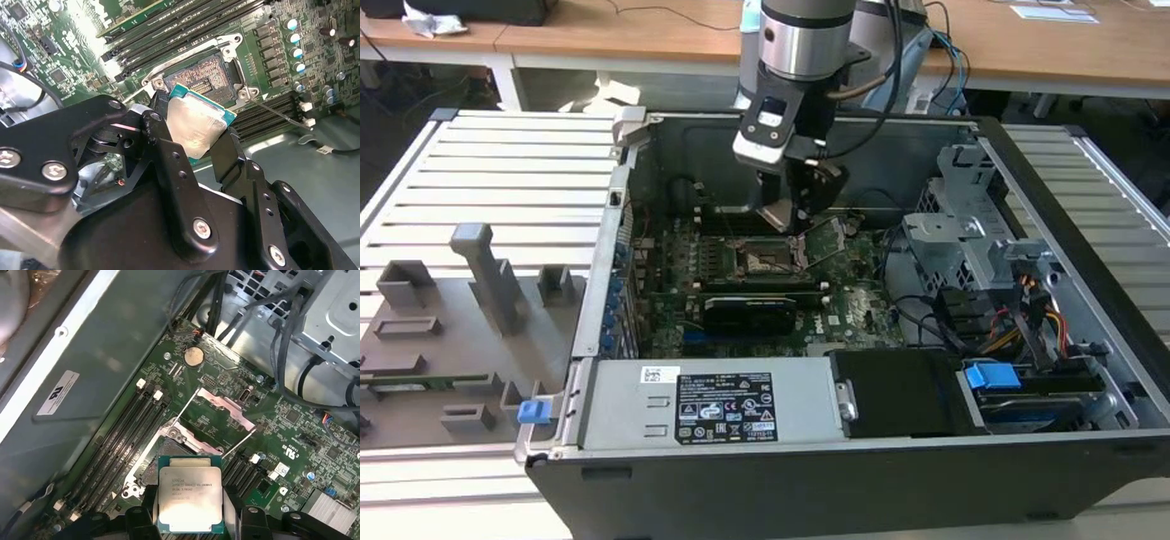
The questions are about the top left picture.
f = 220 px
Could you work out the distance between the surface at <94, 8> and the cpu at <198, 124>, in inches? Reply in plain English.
The cpu at <198, 124> lies at a distance from the surface at <94, 8> of about 5.4 inches.

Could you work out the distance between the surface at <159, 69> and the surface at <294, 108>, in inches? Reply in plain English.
The surface at <294, 108> lies at a distance from the surface at <159, 69> of about 5.7 inches.

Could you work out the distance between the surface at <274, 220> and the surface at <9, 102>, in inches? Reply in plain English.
The surface at <9, 102> lies at a distance from the surface at <274, 220> of about 11.1 inches.

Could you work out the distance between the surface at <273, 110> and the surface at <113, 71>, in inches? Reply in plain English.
The surface at <113, 71> lies at a distance from the surface at <273, 110> of about 6.6 inches.

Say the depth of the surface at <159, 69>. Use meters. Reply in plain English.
The surface at <159, 69> appears at a camera distance of 0.213 meters.

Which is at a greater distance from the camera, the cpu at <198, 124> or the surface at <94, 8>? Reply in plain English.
Of the cpu at <198, 124> and the surface at <94, 8>, the one sitting further away is the surface at <94, 8>.

